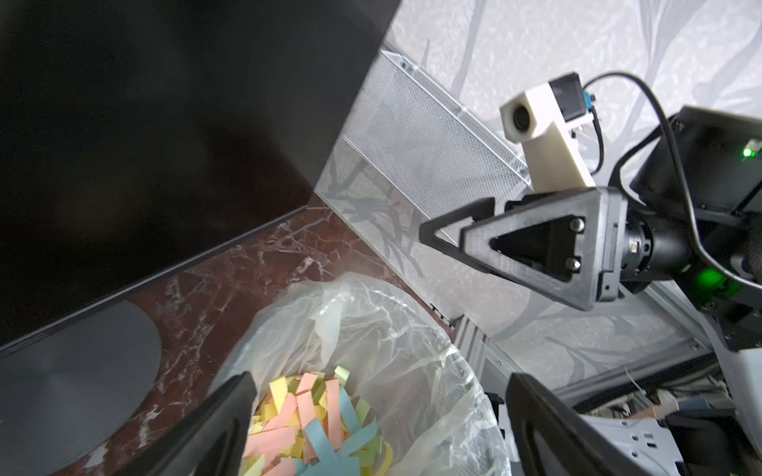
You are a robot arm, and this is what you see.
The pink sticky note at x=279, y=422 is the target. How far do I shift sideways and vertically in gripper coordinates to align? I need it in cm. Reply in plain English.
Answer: Aligning the claw with the pink sticky note at x=279, y=422 in the tool frame takes 12.7 cm left and 26.2 cm down.
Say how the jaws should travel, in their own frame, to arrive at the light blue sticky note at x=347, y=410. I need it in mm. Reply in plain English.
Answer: The TCP reaches the light blue sticky note at x=347, y=410 after a tool-frame translation of 45 mm left, 289 mm down and 171 mm forward.
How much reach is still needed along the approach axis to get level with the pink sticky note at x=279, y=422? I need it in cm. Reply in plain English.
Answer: The approach-axis offset between the TCP and the pink sticky note at x=279, y=422 is 14.0 cm.
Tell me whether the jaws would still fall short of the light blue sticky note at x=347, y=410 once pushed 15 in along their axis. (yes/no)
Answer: no
